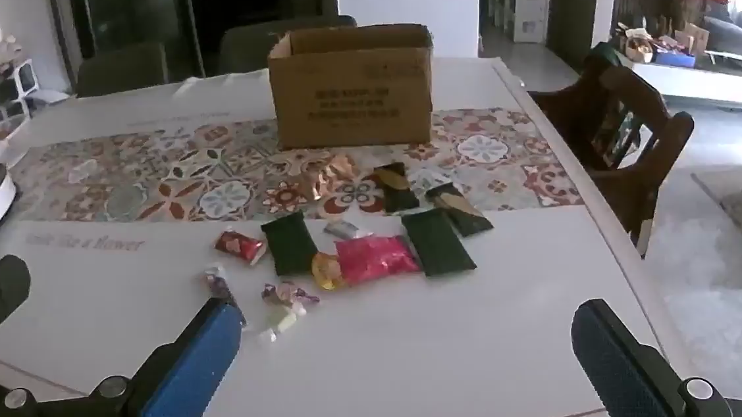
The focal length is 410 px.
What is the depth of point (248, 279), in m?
0.390
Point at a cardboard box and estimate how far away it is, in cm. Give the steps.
Location: (343, 85)
Endpoints: (272, 90), (431, 82)
Size in the image = sqrt((431 - 272)^2 + (90 - 82)^2) = 159 px
Actual size: about 22.6 cm
Depth = focal length * actual size / size in the image = 410 * 22.6 / 159 = 58.3 cm
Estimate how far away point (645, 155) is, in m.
0.600
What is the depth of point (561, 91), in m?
0.856
